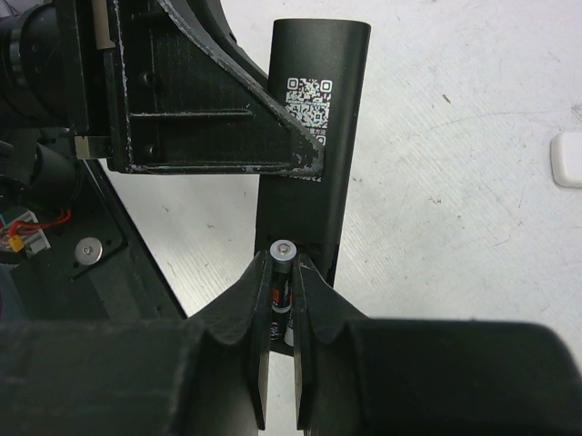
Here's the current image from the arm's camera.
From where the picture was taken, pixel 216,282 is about 13.9 in away.
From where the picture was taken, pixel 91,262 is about 14.2 in away.
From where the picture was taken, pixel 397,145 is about 14.5 in away.
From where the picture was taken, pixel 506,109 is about 14.4 in away.
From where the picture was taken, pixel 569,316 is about 12.5 in away.
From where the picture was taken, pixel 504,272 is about 13.0 in away.
